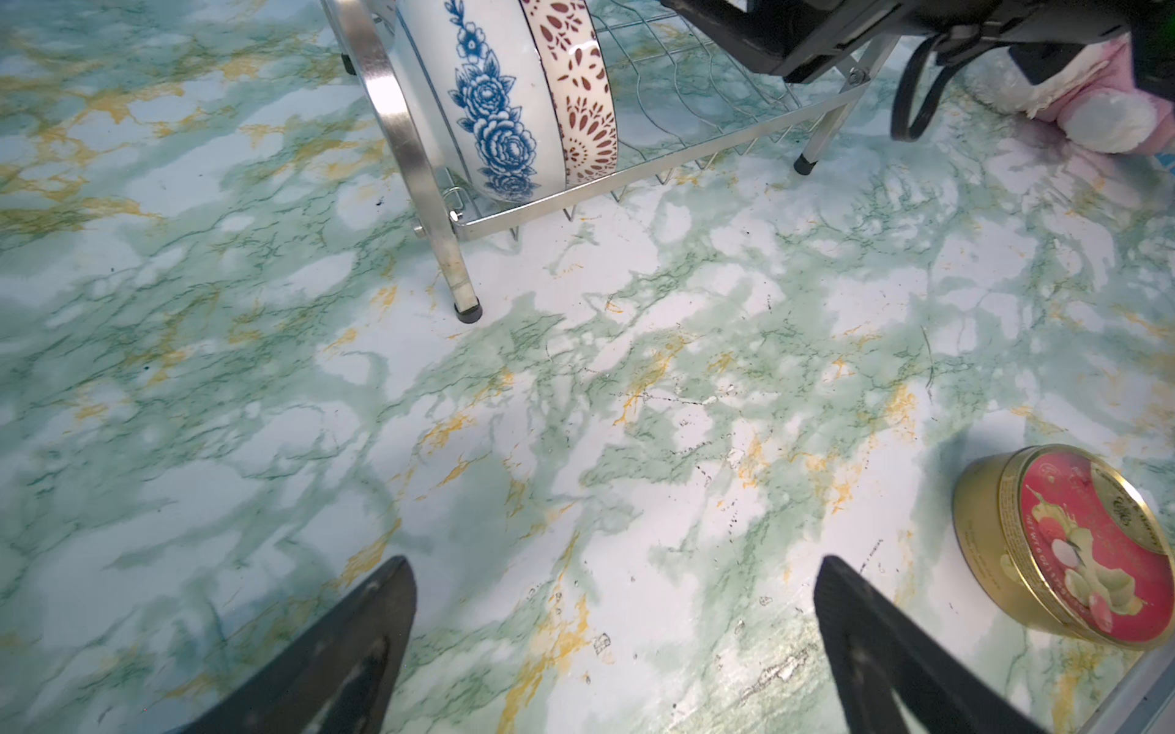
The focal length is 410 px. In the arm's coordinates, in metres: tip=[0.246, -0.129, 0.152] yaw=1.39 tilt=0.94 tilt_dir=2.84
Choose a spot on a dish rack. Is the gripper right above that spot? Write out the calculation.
Dish rack: pixel (724, 108)
Spot straight below the gripper: (565, 568)
Gap right in the picture ≈ 0.134 m
Gap up in the picture ≈ 0.360 m
Picture right, in the arm's axes = (cos(yaw), sin(yaw)) = (cos(1.39), sin(1.39)) = (0.180, 0.984)
Picture up, in the arm's axes = (-sin(yaw), cos(yaw)) = (-0.984, 0.180)
Move = gap right * picture right + gap up * picture up = 0.134 * (0.180, 0.984) + 0.360 * (-0.984, 0.180) = (-0.330, 0.197) m
New position = tip + move = (0.246, -0.129) + (-0.330, 0.197) = (-0.084, 0.068) m
Distance to move = sqrt((-0.330)^2 + 0.197^2) = 0.384 m
Lined up (within 0.02 m)? 0.384 >= 0.02, so no
